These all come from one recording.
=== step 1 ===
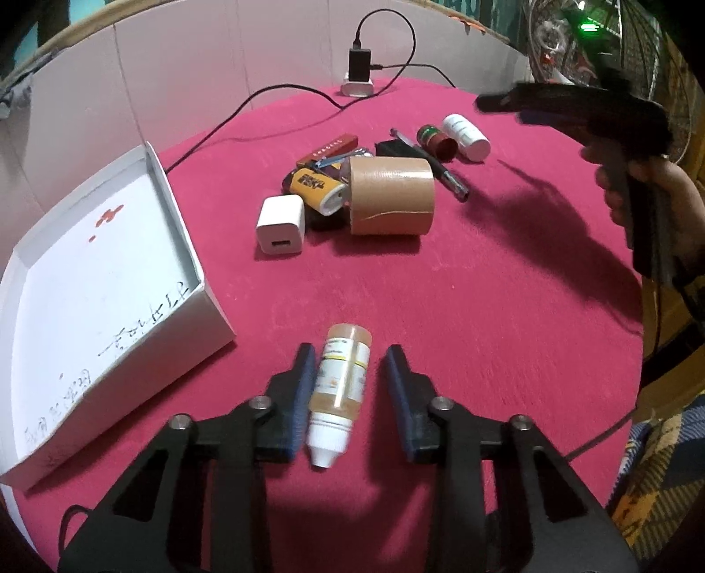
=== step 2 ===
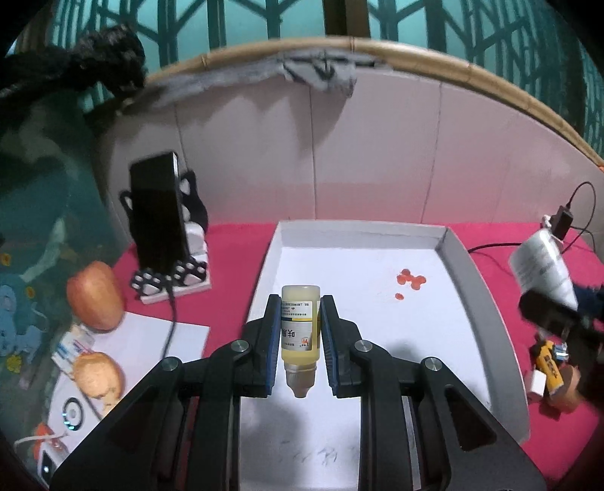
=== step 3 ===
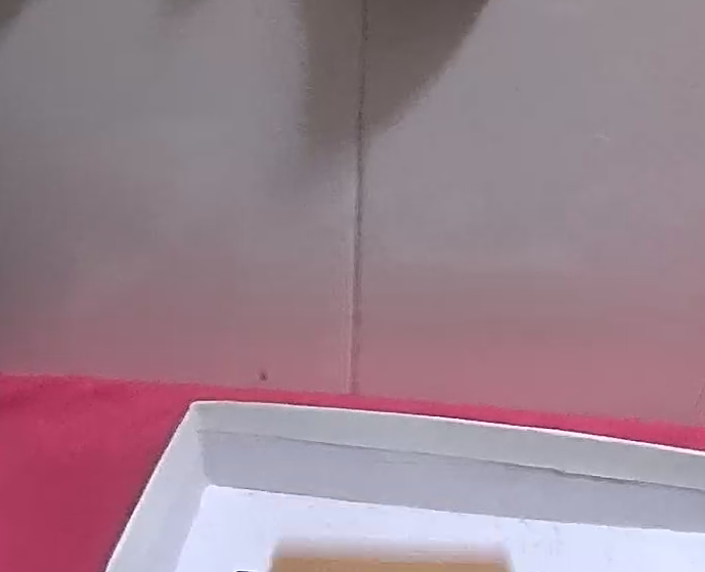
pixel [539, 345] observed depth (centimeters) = 28.1
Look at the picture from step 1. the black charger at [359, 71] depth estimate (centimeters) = 36.7
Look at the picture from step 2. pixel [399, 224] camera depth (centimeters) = 29.8
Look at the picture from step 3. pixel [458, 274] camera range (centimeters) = 26.8
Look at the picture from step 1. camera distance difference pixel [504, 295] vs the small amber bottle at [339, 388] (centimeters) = 4.6
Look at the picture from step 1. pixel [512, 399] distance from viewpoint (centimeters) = 11.1
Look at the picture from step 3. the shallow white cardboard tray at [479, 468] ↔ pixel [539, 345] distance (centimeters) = 7.9
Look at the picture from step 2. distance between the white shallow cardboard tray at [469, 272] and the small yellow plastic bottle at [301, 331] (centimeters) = 24.3
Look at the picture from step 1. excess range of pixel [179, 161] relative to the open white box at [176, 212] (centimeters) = 14.2
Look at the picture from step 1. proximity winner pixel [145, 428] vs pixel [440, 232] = pixel [145, 428]
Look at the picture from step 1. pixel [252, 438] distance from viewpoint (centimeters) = 6.3
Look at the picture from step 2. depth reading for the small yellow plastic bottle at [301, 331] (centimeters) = 10.7
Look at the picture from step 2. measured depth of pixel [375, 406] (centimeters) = 5.0
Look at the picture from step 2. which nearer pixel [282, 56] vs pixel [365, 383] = pixel [365, 383]
